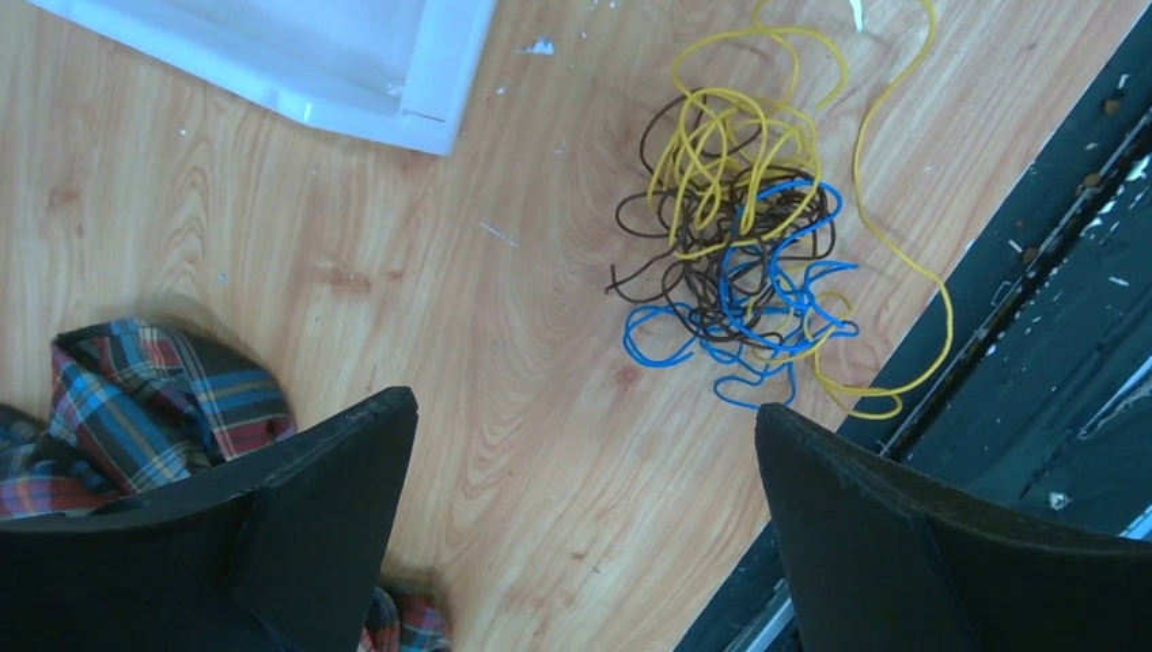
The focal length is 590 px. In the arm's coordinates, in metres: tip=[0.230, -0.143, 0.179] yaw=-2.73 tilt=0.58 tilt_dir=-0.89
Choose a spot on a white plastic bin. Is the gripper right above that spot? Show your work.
White plastic bin: pixel (357, 67)
Where the gripper would land: (645, 270)
Gap right in the picture ≈ -0.147 m
Gap up in the picture ≈ 0.099 m
Picture right, in the arm's axes = (cos(yaw), sin(yaw)) = (cos(-2.73), sin(-2.73)) = (-0.916, -0.400)
Picture up, in the arm's axes = (-sin(yaw), cos(yaw)) = (0.400, -0.916)
Move = gap right × picture right + gap up × picture up = -0.147 × (-0.916, -0.400) + 0.099 × (0.400, -0.916) = (0.174, -0.032) m
New position = tip + move = (0.230, -0.143) + (0.174, -0.032) = (0.404, -0.175) m
Distance to move = √(0.174² + (-0.032)²) = 0.177 m
Lined up (within 0.02 m)? 0.177 ≥ 0.02, so no
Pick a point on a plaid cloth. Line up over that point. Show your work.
Plaid cloth: pixel (170, 406)
Where the gripper would land: (645, 270)
Gap right in the picture ≈ -0.287 m
Gap up in the picture ≈ -0.094 m
Picture right, in the arm's axes = (cos(yaw), sin(yaw)) = (cos(-2.73), sin(-2.73)) = (-0.916, -0.400)
Picture up, in the arm's axes = (-sin(yaw), cos(yaw)) = (0.400, -0.916)
Move = gap right × picture right + gap up × picture up = -0.287 × (-0.916, -0.400) + (-0.094) × (0.400, -0.916) = (0.225, 0.201) m
New position = tip + move = (0.230, -0.143) + (0.225, 0.201) = (0.455, 0.058) m
Distance to move = √(0.225² + 0.201²) = 0.302 m
Lined up to begin with (within 0.02 m)? 0.302 ≥ 0.02, so no
